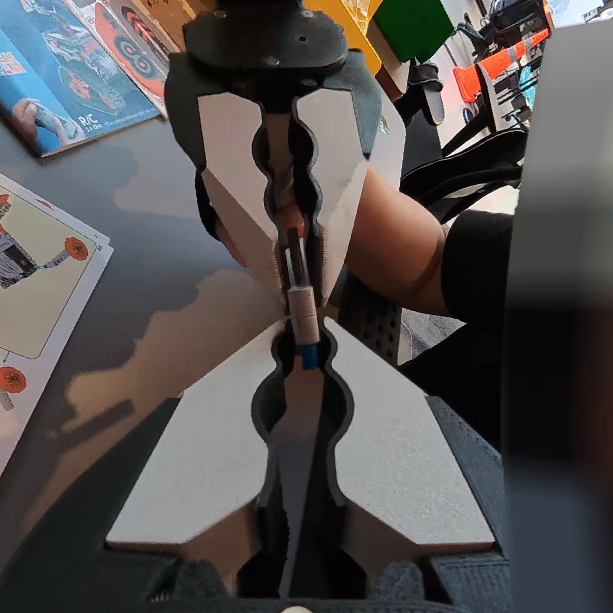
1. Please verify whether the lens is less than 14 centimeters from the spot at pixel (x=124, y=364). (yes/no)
no
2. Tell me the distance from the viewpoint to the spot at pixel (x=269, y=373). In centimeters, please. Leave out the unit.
10.2
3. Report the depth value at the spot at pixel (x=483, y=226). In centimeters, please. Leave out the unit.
40.4
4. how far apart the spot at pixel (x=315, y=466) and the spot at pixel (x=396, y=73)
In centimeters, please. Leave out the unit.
73.2
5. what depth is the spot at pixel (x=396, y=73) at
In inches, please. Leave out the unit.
31.0
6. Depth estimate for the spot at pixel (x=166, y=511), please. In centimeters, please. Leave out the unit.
6.5
